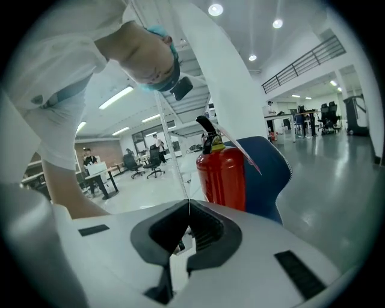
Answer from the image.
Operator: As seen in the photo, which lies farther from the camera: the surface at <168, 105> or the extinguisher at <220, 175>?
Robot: surface at <168, 105>
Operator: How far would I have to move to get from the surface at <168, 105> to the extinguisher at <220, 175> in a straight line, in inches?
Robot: 48.2
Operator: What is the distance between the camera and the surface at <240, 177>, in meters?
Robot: 0.192
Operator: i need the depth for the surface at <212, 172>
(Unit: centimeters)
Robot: 19.7
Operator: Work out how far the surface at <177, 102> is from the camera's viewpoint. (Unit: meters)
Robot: 1.153
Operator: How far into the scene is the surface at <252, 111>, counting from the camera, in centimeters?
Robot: 45.2
